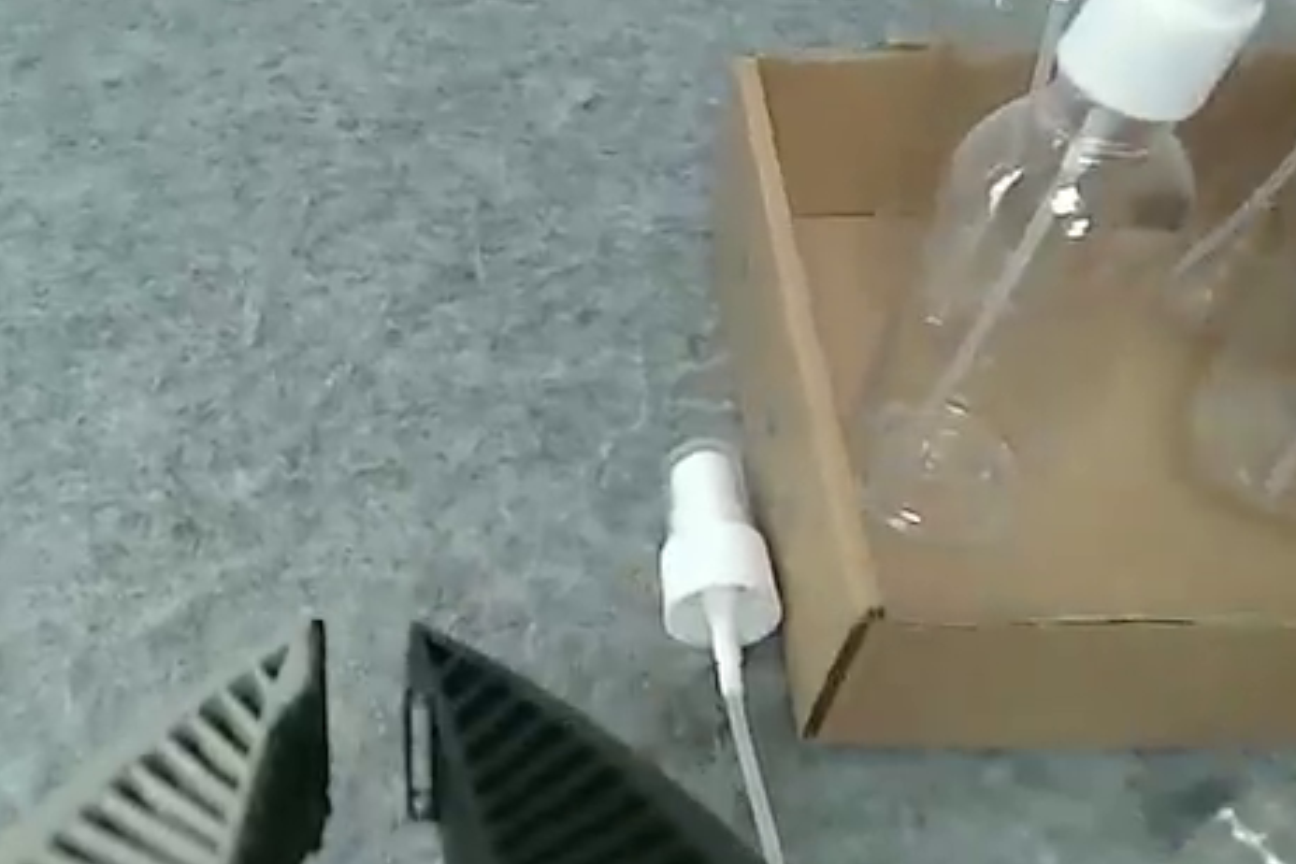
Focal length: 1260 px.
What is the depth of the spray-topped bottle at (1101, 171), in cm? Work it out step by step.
Real size ≈ 3.6 cm
Edges: (983, 120), (1189, 210)
Size in pixels = √((1189 − 983)² + (210 − 120)²) = 225 px
Depth = focal length × real size / size in pixels = 1260 × 3.6 / 225 = 20.2 cm
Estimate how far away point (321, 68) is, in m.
0.40
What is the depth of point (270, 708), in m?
0.12
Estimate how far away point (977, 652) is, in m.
0.21
